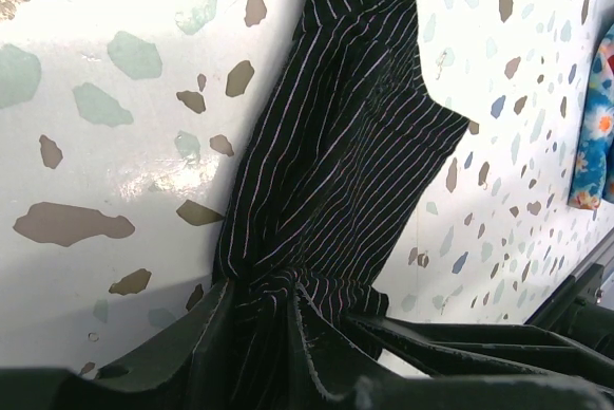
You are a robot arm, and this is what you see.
Q: How much further along its pointing direction must the tool tip go to reach the level of the striped fabric at 352,138? In millimetres, please.
A: 45 millimetres
Q: In the direction the gripper is pointing, how far off is the blue floral cloth at 594,167? In millimetres, please.
A: 196 millimetres
Q: teleop check: sideways distance from claw to the striped fabric at 352,138? In millimetres, please.
A: 35 millimetres to the right
Q: The blue floral cloth at 594,167, left of the hand or right of it?
A: right
